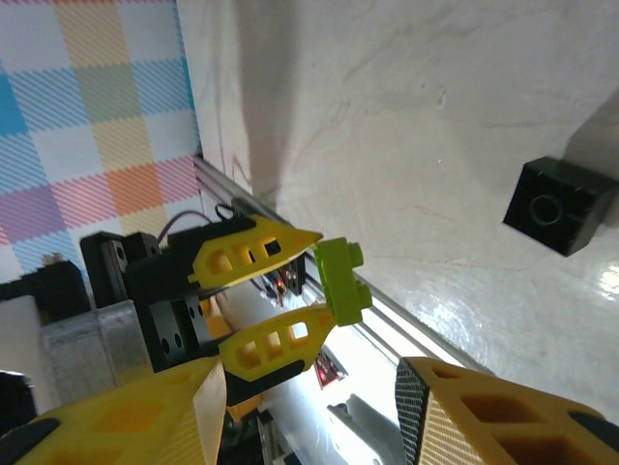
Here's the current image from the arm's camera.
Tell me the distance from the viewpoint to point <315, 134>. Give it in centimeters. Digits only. 34.7
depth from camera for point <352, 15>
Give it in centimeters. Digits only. 26.2
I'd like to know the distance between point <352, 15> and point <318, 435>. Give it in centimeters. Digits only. 57.0
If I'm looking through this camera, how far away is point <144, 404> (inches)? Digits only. 2.8
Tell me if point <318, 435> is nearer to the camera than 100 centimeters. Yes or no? Yes
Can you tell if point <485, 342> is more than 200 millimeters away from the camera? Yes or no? Yes
